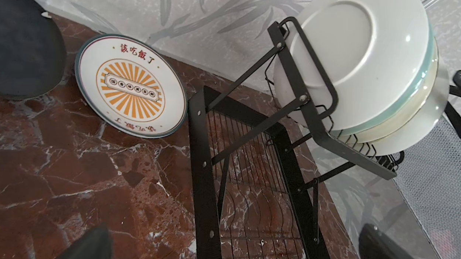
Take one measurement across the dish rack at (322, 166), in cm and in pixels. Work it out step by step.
Physical size ≈ 36.2 cm
Edge pixels: (192, 174), (400, 162)
Apparent size = √((400 − 192)² + (174 − 162)²) = 208 px
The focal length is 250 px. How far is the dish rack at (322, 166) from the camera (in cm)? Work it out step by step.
Depth = focal length × physical size ÷ apparent size = 250 × 36.2 ÷ 208 = 43.5 cm
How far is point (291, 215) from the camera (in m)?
0.547
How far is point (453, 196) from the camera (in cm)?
62.7
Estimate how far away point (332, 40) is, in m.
0.311
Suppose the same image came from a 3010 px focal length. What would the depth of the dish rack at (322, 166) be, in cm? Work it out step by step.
Depth = focal length × physical size ÷ apparent size = 3010 × 36.2 ÷ 208 = 523.9 cm
